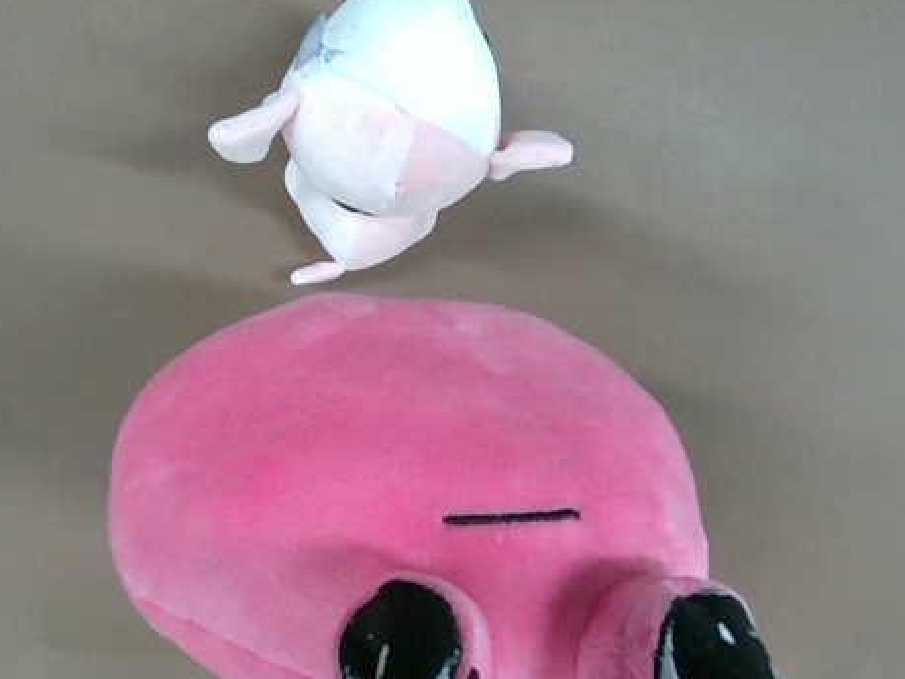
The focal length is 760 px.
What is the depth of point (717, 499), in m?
0.641
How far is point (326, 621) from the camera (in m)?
0.173
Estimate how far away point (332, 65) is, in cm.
31.7
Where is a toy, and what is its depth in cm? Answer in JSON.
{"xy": [385, 108], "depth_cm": 32.0}
